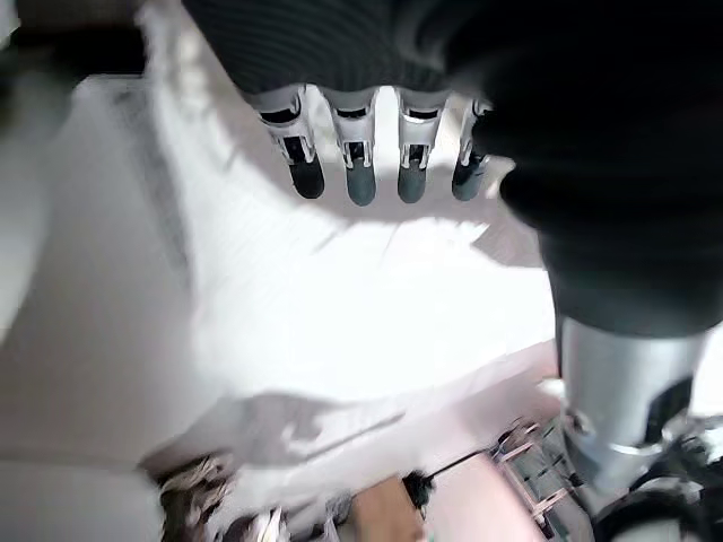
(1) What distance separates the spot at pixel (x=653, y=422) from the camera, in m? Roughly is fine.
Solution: 0.13 m
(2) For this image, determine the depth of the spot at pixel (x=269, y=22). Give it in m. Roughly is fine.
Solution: 0.06 m
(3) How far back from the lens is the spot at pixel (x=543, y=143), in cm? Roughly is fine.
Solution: 7 cm
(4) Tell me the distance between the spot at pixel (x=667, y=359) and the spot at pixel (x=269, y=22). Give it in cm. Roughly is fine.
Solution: 13 cm
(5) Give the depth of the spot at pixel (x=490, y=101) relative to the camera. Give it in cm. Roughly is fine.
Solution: 8 cm
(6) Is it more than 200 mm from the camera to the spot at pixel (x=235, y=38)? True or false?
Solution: false
